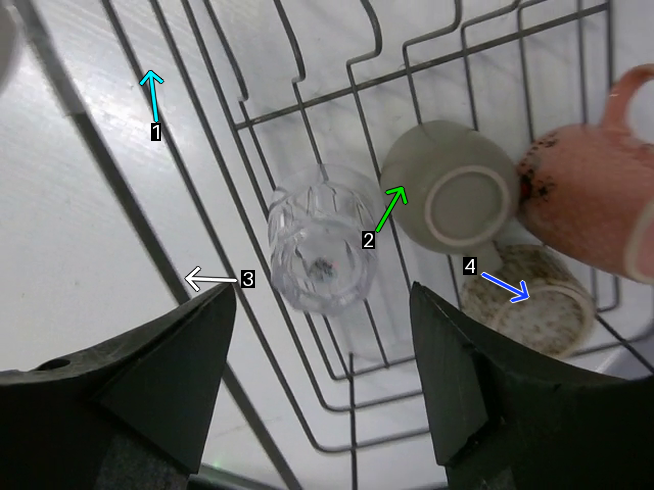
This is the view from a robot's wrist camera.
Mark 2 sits 19.4 cm from the camera.
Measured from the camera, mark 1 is 23.0 cm away.
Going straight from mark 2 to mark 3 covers 17.3 cm.
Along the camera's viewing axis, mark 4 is 22.5 cm out.
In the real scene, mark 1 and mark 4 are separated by 25.0 cm, point to point.
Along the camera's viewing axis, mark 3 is 28.6 cm out.
